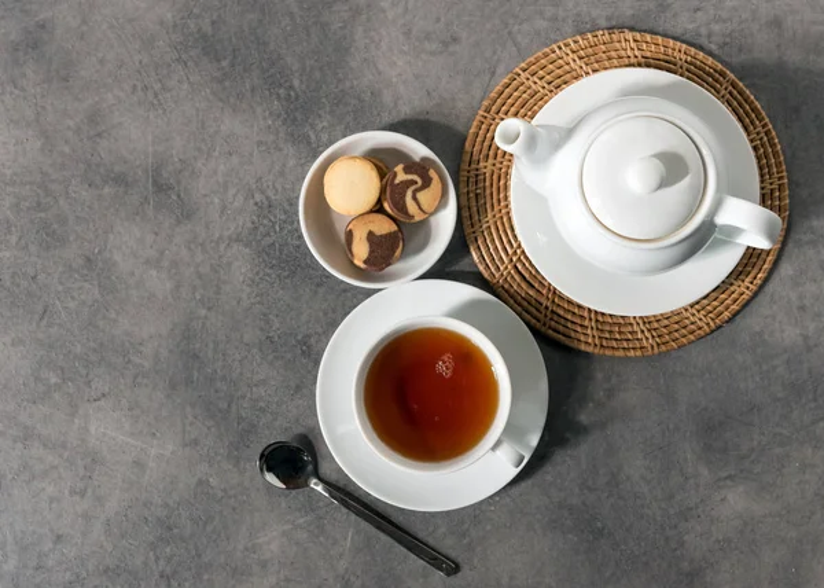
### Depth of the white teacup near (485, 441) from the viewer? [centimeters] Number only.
71

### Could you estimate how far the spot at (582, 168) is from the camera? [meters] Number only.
0.63

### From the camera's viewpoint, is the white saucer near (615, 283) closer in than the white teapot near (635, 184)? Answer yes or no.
No.

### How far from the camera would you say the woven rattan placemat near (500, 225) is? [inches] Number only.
30

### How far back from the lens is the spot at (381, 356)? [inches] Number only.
29

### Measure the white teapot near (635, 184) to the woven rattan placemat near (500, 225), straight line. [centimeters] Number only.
17

